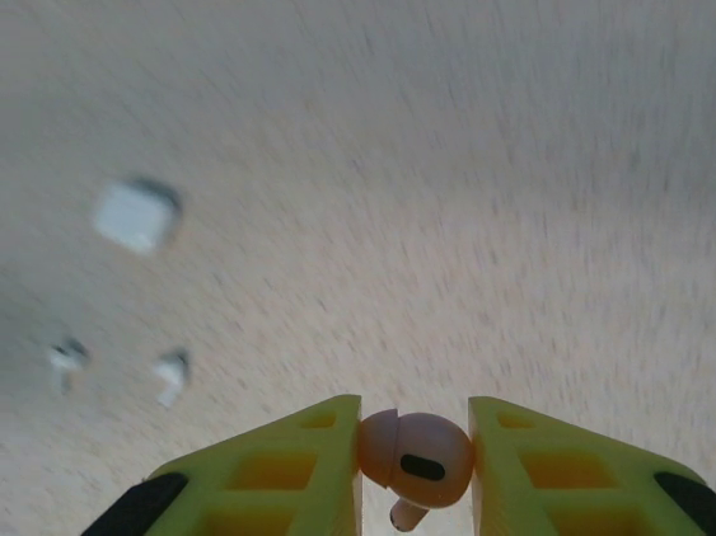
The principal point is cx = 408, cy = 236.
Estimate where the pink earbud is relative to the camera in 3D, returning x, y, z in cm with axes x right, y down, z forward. (0.2, 3.7, 8.3)
